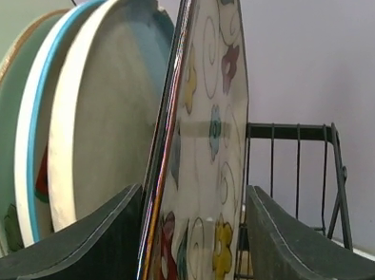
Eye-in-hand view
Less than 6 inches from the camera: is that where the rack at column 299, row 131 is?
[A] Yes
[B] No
[B]
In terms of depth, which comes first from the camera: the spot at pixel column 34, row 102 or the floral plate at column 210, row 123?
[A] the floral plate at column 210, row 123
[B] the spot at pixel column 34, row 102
[B]
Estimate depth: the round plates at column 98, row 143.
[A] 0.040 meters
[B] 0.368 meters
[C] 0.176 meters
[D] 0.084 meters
[C]
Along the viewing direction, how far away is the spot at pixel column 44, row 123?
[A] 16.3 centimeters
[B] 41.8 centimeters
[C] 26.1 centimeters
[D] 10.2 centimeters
[A]
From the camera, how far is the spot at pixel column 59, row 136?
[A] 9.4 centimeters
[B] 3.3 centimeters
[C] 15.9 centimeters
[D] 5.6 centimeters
[C]
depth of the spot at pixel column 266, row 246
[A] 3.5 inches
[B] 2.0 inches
[A]
